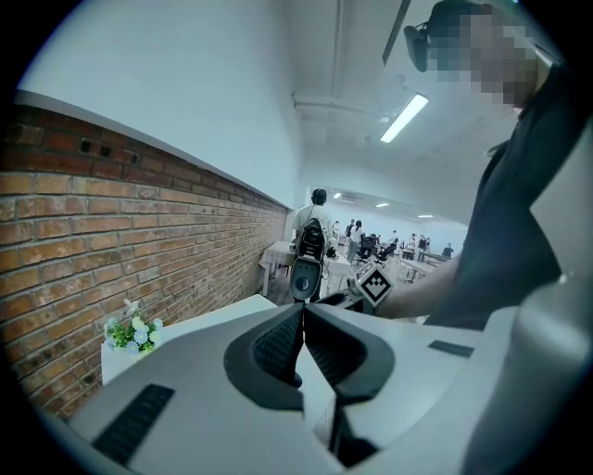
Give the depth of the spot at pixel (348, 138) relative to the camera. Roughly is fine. ~2.6 metres.
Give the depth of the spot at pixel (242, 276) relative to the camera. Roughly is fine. ~1.4 metres.
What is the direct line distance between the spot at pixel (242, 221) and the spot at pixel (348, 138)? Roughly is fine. ~2.9 metres.
